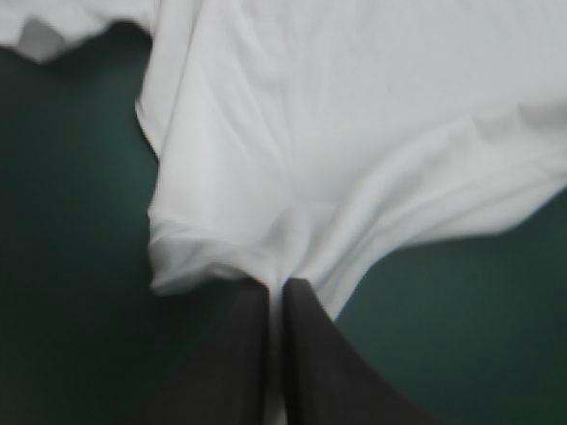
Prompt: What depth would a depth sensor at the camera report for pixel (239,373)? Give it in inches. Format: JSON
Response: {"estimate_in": 3.0}

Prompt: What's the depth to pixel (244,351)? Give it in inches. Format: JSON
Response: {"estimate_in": 3.3}

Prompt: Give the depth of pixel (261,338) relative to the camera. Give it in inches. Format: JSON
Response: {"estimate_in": 3.7}

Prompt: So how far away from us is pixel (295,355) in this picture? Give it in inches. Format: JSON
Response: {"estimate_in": 3.4}

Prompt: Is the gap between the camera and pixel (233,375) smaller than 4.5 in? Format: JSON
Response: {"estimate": true}

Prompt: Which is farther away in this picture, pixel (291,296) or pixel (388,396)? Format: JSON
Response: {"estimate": "pixel (291,296)"}

